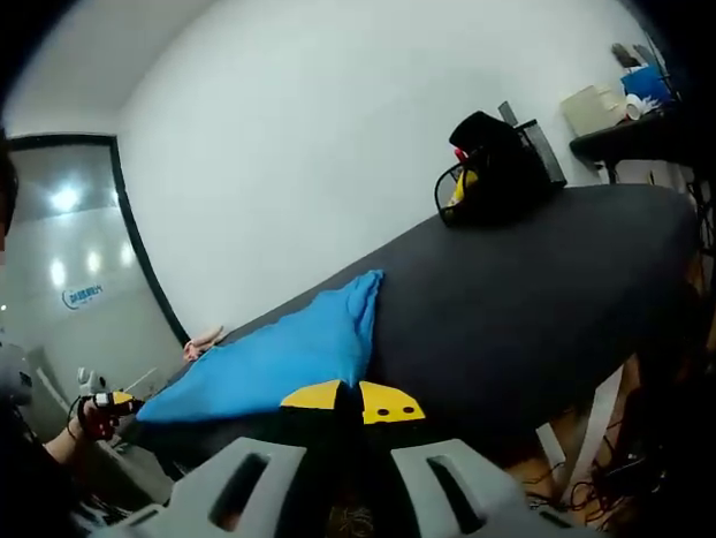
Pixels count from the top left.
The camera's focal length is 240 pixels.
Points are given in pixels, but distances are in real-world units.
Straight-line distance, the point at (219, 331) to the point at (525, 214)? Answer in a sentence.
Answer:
They're about 1029 millimetres apart.
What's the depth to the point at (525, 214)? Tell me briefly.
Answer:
Around 240 millimetres.
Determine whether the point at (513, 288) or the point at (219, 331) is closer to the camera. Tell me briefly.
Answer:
The point at (513, 288), it seems.
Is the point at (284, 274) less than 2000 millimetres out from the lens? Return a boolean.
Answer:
true
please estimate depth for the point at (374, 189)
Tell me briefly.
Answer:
About 723 millimetres from the camera.
